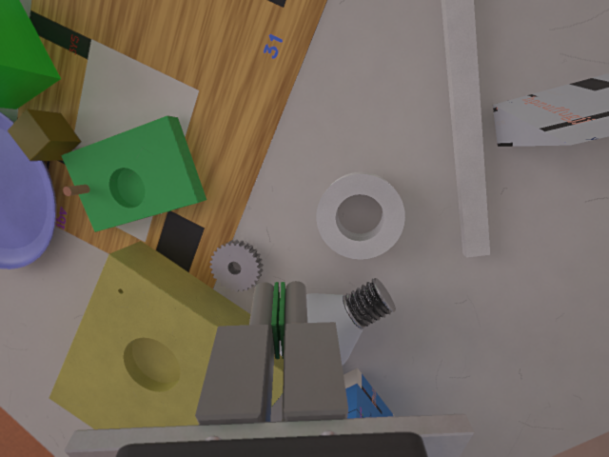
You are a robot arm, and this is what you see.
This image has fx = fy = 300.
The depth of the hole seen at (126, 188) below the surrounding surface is 0.8 centimetres.
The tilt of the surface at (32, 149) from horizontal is 1 deg.
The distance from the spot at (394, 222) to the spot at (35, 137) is 26.5 centimetres.
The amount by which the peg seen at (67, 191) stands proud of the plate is 1.6 centimetres.
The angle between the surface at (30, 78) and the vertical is 0 deg.
